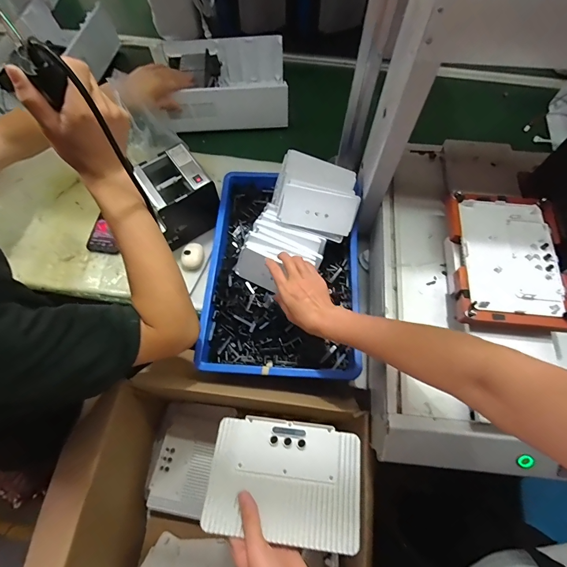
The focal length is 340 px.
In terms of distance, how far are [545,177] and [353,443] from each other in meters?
0.54

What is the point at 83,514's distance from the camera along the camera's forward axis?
527 millimetres

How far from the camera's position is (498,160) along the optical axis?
2.030 ft

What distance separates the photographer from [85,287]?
0.73 meters

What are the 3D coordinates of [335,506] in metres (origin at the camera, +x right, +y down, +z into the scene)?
(0.063, 0.271, 0.414)

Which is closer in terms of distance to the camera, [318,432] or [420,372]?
[420,372]

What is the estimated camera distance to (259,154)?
0.94 m

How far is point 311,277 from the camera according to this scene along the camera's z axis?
55.8cm

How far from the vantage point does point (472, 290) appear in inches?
19.32

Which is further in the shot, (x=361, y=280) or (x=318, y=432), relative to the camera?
(x=361, y=280)

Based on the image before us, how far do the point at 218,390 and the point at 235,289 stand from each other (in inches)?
7.66

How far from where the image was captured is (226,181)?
749 millimetres

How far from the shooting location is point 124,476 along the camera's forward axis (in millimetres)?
641

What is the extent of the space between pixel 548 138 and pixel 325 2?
70.4 centimetres

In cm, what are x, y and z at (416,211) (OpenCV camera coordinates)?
(24.4, -13.1, 62.5)

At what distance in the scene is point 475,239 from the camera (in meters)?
0.53

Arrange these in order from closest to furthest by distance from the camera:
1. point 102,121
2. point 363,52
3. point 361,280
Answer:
point 102,121
point 363,52
point 361,280

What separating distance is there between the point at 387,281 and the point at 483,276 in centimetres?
14.0

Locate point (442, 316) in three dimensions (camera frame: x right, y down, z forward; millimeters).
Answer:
(254, 53, 544)

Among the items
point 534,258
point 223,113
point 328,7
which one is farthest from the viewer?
point 328,7

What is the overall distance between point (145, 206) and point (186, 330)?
18.7 centimetres

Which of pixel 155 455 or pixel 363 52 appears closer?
pixel 363 52

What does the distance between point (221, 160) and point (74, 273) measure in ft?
1.42
